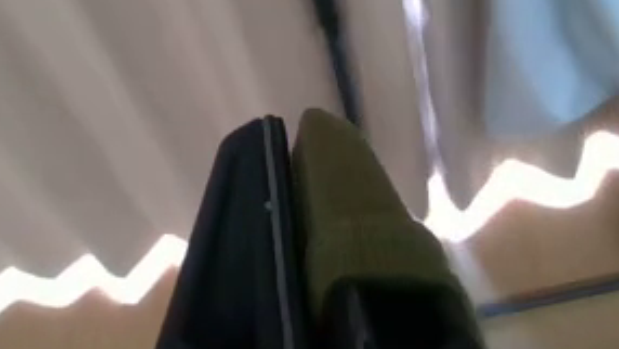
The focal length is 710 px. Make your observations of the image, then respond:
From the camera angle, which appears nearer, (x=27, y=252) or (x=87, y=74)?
(x=87, y=74)

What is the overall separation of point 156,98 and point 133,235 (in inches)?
14.35

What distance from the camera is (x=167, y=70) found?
978 millimetres

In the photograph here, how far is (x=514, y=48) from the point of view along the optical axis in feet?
2.718

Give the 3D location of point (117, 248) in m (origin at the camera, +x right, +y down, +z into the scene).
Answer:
(-0.368, 0.141, 1.309)

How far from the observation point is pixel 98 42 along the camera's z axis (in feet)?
3.020

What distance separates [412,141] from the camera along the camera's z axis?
1.144 meters

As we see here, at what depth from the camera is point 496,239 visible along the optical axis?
1263 mm

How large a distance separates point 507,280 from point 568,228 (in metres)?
0.142

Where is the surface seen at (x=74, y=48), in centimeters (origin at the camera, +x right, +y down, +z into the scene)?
(-32.0, -17.1, 92.5)

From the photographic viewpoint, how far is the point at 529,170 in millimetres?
1253

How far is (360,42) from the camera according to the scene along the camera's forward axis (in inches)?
38.22

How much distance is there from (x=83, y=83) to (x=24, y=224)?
0.370 metres

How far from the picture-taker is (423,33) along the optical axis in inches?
38.08

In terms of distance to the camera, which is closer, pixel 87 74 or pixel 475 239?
pixel 87 74

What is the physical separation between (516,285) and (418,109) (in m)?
0.360

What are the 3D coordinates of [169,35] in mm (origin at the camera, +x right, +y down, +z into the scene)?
(-189, -187, 929)

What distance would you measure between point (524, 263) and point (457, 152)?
0.756ft

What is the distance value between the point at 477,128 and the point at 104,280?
29.76 inches

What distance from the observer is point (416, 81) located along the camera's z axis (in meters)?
1.039
